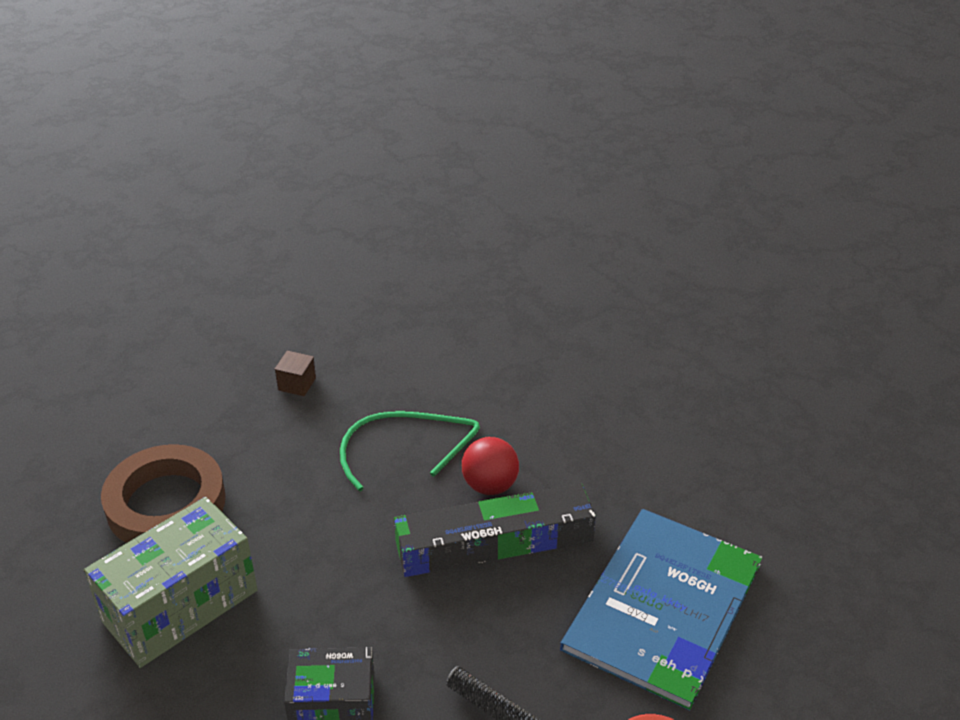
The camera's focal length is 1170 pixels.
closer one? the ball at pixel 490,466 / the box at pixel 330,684 The box is closer.
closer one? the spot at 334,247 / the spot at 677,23 The spot at 334,247 is closer.
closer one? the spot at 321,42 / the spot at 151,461 The spot at 151,461 is closer.
